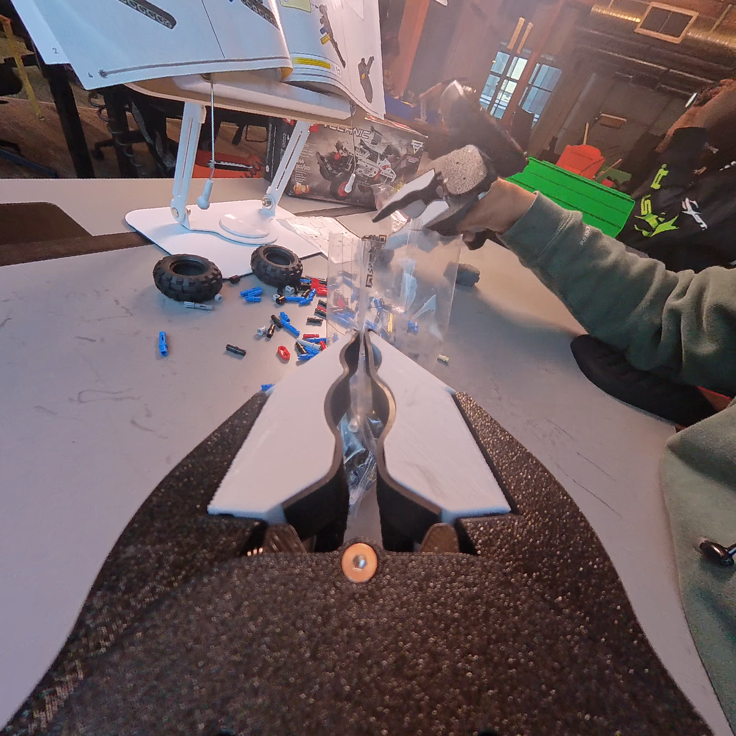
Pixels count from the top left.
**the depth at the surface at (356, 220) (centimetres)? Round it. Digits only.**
57

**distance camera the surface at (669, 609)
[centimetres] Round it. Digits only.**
21

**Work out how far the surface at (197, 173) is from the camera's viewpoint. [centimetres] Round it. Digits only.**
164

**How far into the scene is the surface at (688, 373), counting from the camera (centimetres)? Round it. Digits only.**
38

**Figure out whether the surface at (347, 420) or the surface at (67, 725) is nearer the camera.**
surface at (67, 725)

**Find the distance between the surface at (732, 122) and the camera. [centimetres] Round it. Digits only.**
74

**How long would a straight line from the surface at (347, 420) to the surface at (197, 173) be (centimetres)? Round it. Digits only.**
203

